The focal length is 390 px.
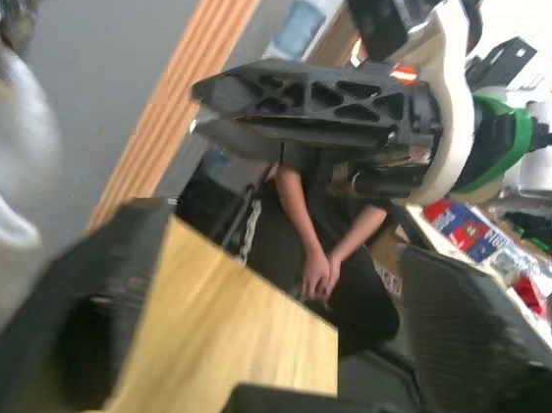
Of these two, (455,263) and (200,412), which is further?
(200,412)

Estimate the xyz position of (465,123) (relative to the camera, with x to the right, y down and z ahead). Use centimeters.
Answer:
(7.1, -3.2, 14.8)

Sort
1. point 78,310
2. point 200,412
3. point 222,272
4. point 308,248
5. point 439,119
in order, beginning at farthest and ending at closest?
point 308,248 → point 222,272 → point 200,412 → point 439,119 → point 78,310

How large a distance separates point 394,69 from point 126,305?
0.420 feet

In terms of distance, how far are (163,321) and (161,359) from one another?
49mm

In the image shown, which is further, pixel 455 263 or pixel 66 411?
pixel 455 263

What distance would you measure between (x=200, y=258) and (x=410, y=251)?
45.0 cm

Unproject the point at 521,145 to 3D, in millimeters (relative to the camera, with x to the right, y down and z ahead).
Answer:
(107, -27, 171)

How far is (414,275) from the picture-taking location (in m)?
0.096

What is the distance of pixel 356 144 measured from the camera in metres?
0.129

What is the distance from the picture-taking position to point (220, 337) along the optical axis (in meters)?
0.417

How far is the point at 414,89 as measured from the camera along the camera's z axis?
139mm

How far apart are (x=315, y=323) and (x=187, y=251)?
0.198 metres

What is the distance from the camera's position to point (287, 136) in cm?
12.5

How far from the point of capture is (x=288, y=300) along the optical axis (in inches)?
20.43

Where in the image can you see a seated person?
(326, 244)

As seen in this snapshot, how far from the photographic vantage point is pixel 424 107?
144 mm

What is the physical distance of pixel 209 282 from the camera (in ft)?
1.601
